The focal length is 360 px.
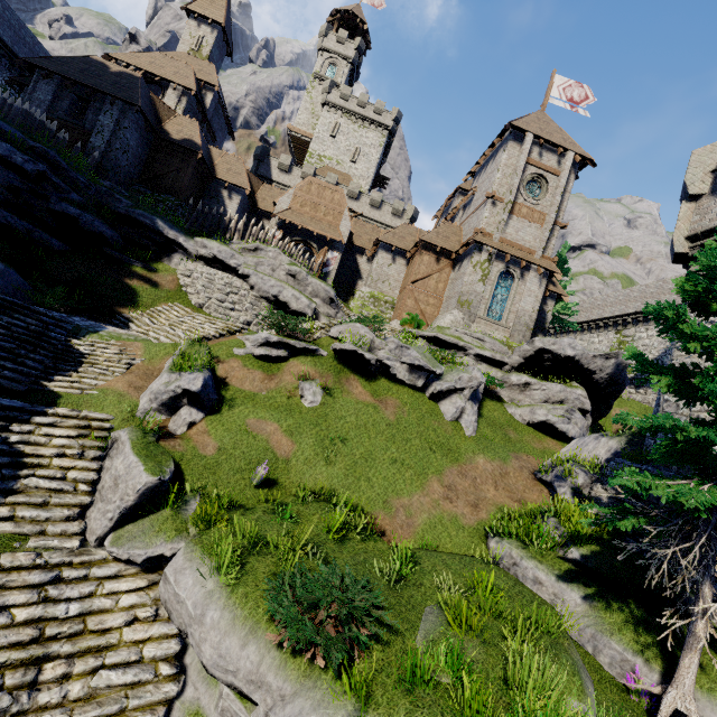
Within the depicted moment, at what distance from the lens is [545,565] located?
30.8 feet

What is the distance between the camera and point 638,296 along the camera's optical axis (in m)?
30.5

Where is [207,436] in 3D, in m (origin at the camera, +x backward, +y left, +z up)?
(-11.31, 4.75, -2.46)

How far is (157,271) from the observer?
1972 cm

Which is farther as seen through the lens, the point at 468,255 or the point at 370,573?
the point at 468,255

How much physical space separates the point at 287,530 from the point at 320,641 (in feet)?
10.0

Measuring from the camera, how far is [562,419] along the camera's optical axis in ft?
61.9

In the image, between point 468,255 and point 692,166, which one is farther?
point 468,255

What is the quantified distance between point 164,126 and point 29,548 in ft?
95.3

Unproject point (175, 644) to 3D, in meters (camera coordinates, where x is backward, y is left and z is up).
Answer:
(-6.96, 3.56, -5.56)

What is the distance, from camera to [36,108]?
21.8 meters

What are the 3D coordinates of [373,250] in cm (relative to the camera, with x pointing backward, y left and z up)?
(-3194, -135, 963)

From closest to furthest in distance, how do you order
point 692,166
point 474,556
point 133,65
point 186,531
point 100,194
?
point 186,531 < point 474,556 < point 692,166 < point 100,194 < point 133,65

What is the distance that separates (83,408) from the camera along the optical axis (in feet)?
34.4

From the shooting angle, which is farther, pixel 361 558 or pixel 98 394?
pixel 98 394

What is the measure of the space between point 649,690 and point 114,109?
3377 cm

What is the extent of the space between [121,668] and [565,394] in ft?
68.4

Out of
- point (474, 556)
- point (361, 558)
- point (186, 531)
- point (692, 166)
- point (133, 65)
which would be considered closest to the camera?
point (186, 531)

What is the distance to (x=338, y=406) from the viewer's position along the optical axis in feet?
47.1

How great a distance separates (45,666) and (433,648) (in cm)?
663

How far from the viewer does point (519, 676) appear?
5496mm

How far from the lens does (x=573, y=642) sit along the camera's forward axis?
25.4 feet

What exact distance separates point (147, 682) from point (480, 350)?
2104cm
